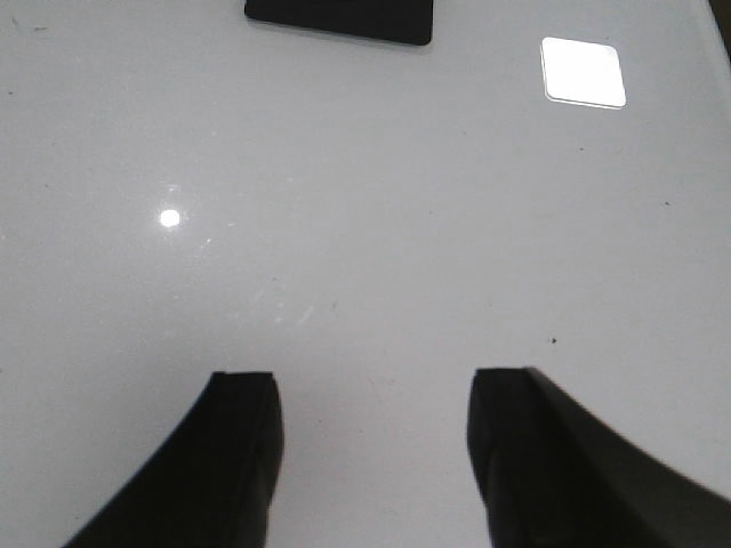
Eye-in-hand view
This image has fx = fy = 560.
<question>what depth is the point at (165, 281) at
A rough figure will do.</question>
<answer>37 cm</answer>
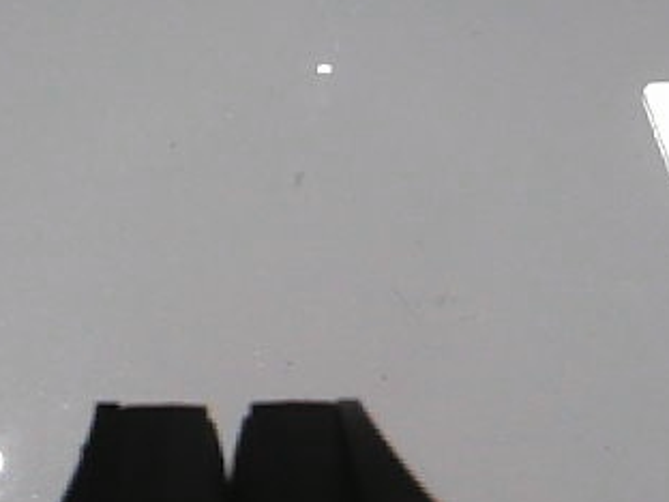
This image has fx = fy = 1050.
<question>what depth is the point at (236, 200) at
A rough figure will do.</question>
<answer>33 cm</answer>
